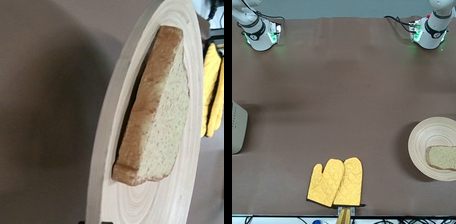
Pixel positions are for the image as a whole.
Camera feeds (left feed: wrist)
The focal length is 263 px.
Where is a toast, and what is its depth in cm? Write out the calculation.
Pixel: (163, 118)
Opposite edges: (138, 185), (178, 28)
Size in pixels = √((178 − 138)² + (185 − 28)²) = 162 px
Physical size ≈ 11.7 cm
Distance from the camera = focal length × physical size / size in pixels = 263 × 11.7 / 162 = 19.0 cm
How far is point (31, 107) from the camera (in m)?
0.238
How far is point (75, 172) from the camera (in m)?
0.299
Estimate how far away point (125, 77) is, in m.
0.141
